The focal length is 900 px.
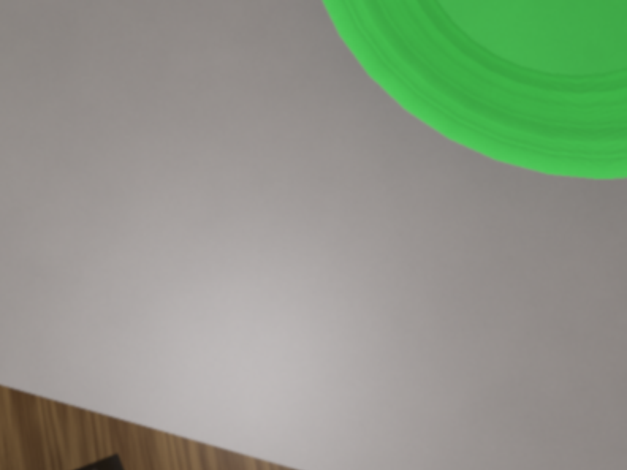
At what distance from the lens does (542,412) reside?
24.9cm

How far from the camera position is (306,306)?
0.252m

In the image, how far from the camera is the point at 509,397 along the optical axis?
0.250 m

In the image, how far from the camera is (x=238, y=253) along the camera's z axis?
0.254 m

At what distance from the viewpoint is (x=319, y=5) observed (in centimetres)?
26.7

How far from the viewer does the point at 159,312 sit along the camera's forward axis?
0.251 meters

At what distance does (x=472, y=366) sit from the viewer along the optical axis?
0.822ft
